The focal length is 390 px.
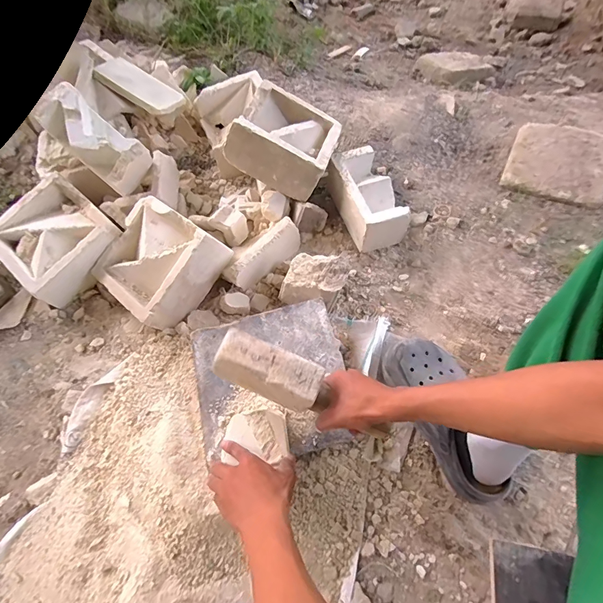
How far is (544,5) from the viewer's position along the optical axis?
1461mm

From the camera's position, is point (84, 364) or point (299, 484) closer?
point (299, 484)

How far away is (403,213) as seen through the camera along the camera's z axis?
2.457ft

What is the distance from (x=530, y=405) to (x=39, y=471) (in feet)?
2.423

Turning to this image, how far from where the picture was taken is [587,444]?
0.323 m

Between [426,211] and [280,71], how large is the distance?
0.610 m

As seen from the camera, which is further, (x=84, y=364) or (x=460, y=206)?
(x=460, y=206)

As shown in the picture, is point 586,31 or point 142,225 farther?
point 586,31

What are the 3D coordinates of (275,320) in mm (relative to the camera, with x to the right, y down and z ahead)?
(-47, 33, 681)

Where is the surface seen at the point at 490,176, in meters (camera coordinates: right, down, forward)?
(0.426, -0.283, 0.869)

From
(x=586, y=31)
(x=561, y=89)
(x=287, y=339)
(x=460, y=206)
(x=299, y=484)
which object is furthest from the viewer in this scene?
(x=586, y=31)

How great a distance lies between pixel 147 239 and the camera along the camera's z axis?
0.741m

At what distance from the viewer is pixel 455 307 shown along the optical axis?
29.43 inches

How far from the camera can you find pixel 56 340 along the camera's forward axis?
75.7cm

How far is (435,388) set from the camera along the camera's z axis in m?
0.417

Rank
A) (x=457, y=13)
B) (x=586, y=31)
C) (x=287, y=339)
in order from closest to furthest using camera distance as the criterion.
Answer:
1. (x=287, y=339)
2. (x=586, y=31)
3. (x=457, y=13)

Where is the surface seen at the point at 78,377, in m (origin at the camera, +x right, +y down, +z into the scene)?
(-0.409, 0.140, 0.707)

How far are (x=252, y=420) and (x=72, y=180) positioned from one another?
2.159ft

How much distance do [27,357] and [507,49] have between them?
1.787m

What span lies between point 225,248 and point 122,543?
498mm

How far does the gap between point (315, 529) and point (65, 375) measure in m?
0.518

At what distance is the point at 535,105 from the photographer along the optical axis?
100.8 cm

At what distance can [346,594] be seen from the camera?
543 mm
